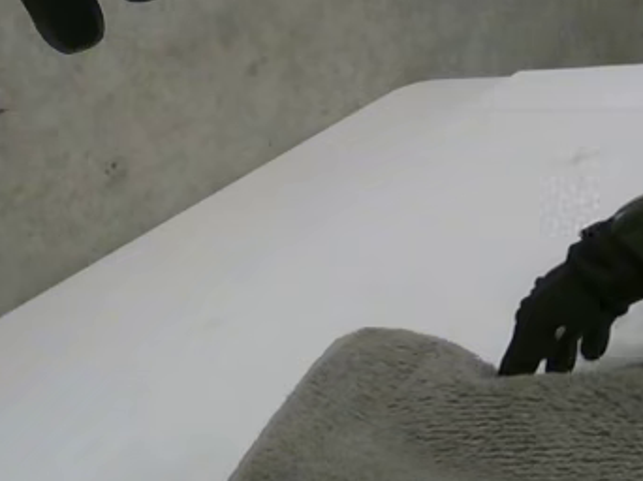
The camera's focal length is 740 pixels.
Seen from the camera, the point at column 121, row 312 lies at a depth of 607 millimeters.
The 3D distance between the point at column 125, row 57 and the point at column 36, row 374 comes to 338 millimeters.
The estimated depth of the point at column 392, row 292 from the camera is 494 millimeters.
